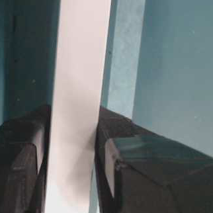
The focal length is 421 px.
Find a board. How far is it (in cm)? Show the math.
Pixel: (85, 40)
Opposite edges: (53, 88), (101, 92)
Apparent span = sqrt((101 - 53)^2 + (92 - 88)^2) = 48 px
Actual span ≈ 1.4 cm
Distance = focal length * actual span / apparent span = 421 * 1.4 / 48 = 12.3 cm
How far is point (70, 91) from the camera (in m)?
0.121
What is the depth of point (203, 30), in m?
0.161
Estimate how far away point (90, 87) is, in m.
0.121
